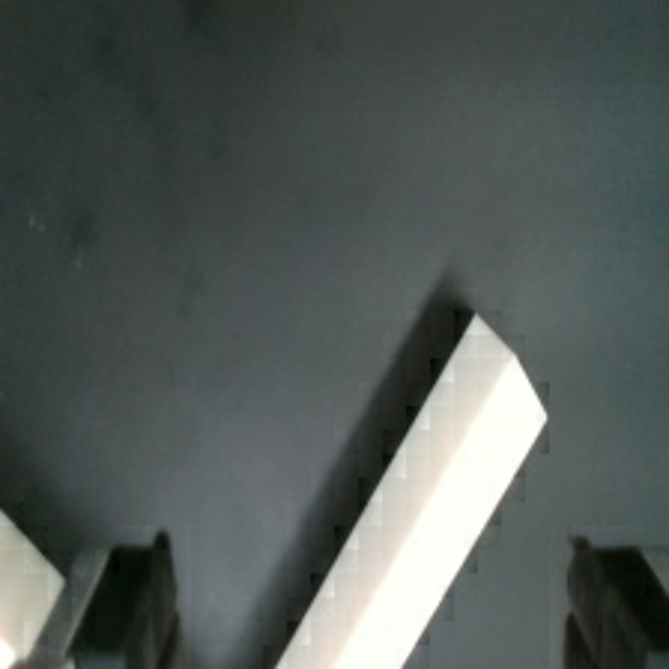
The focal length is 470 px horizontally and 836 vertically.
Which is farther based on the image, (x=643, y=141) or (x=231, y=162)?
(x=643, y=141)

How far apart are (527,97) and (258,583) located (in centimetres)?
15.4

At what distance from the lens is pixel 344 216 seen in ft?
0.584

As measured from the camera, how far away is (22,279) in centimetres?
16.1

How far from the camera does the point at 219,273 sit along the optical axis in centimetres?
17.3

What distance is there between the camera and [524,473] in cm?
21.3

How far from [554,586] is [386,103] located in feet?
0.506

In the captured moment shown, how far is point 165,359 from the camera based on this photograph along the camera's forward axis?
0.572 ft

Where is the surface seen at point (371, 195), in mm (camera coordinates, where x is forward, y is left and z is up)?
(178, -12, 29)

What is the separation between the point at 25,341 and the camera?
0.540 feet

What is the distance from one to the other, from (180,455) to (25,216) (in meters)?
0.070

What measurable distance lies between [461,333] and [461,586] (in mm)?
70

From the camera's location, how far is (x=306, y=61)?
0.166 metres

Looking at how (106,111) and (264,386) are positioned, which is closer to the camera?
(106,111)

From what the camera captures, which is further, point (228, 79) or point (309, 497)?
point (309, 497)

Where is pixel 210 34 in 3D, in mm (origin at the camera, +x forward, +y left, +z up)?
(159, 43, 56)

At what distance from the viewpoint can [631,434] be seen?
22.1cm

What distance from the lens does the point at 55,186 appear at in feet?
0.519

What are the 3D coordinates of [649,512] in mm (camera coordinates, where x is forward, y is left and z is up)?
(231, -152, -50)

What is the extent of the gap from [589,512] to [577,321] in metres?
0.056

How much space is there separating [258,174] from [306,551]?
90mm
